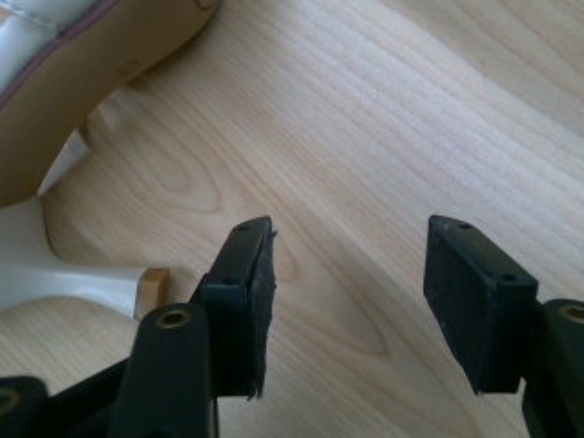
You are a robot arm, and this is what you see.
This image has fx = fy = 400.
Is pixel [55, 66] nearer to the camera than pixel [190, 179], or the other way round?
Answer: Pixel [55, 66]
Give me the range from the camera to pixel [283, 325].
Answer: 137 mm
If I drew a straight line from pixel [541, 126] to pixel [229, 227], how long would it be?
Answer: 117 mm
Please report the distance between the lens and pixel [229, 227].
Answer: 142 mm
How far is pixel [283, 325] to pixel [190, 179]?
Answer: 62 mm
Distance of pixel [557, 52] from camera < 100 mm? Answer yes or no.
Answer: No
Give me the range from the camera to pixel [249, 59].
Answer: 149 mm
